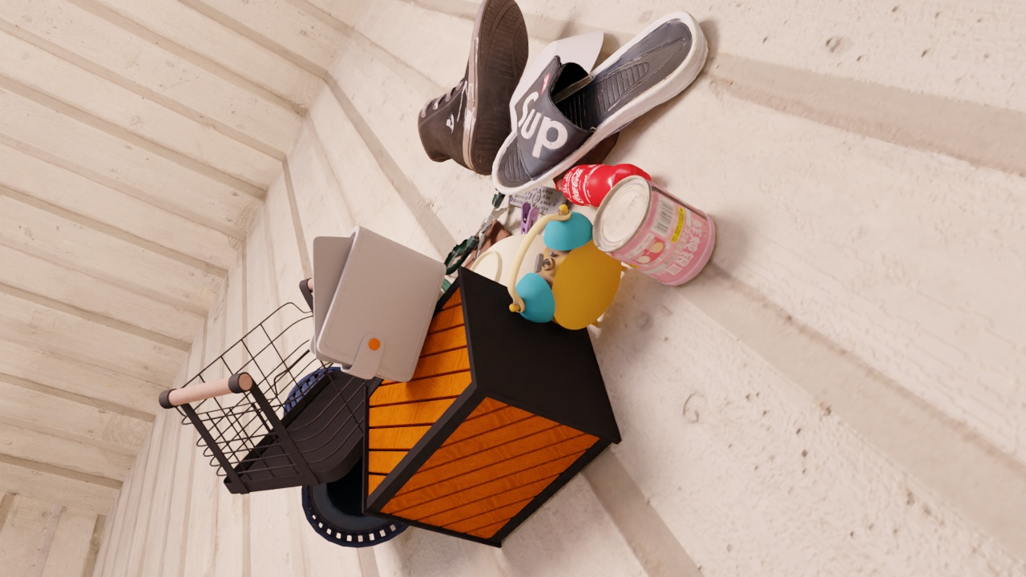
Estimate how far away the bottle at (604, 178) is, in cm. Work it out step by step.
Opposite edges: (555, 185), (651, 179)
Actual size across the line of sight ≈ 9.5 cm
Size in pixels = √((651 - 555)² + (185 - 179)²) = 96 px
Focal length ≈ 740 px
Distance from the camera = focal length · actual size / size in pixels = 740 · 9.5 / 96 = 73.2 cm
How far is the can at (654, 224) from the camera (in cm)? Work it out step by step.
Opposite edges: (601, 201), (707, 264)
Actual size across the line of sight ≈ 9.9 cm
Size in pixels = √((707 - 601)² + (264 - 201)²) = 123 px
Distance from the camera = focal length · actual size / size in pixels = 740 · 9.9 / 123 = 59.6 cm
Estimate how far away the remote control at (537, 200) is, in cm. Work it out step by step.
Opposite edges: (512, 194), (560, 204)
Actual size across the line of sight ≈ 5.8 cm
Size in pixels = √((560 - 512)² + (204 - 194)²) = 49 px
Distance from the camera = focal length · actual size / size in pixels = 740 · 5.8 / 49 = 87.6 cm
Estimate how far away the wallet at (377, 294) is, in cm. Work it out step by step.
Opposite edges: (361, 226), (362, 379)
Actual size across the line of sight ≈ 12.7 cm
Size in pixels = √((362 - 361)² + (379 - 226)²) = 153 px
Distance from the camera = focal length · actual size / size in pixels = 740 · 12.7 / 153 = 61.4 cm
